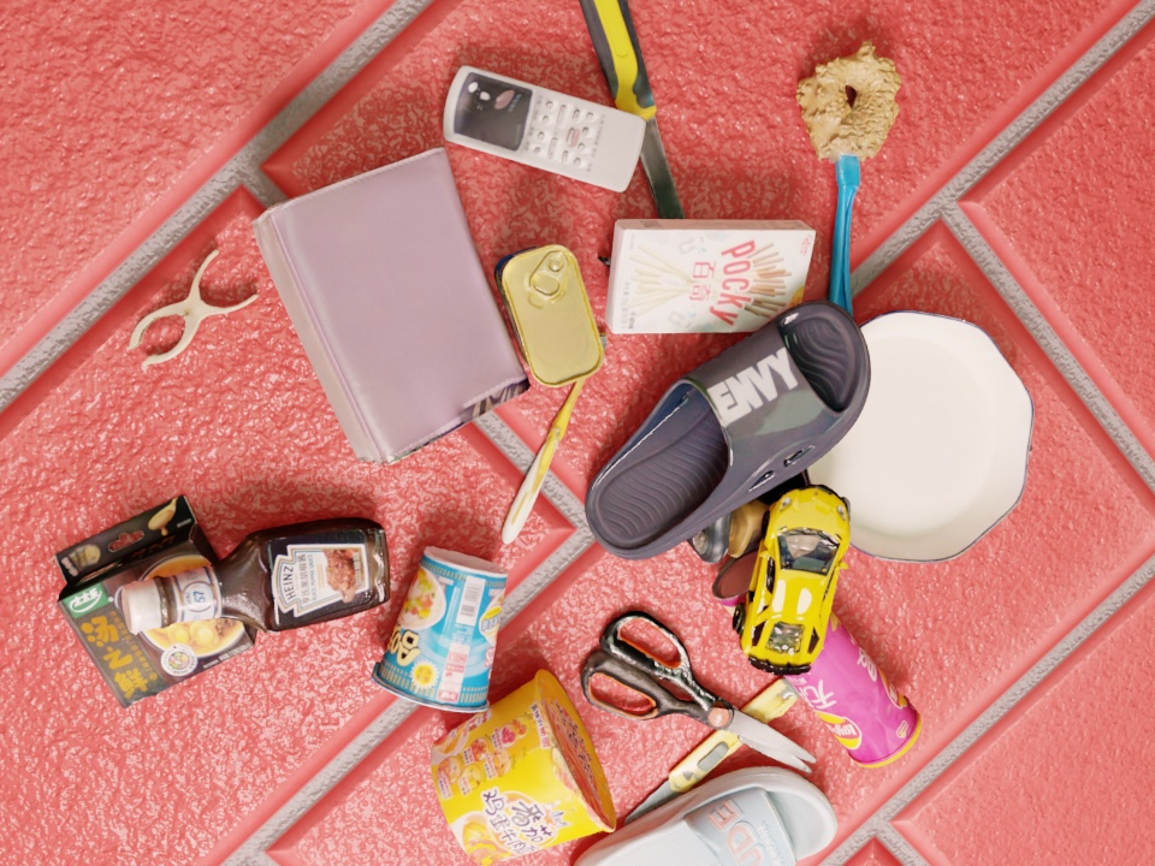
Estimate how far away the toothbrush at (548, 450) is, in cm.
89.7
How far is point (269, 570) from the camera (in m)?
0.81
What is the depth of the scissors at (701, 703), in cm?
95.2
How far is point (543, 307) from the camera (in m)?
0.81
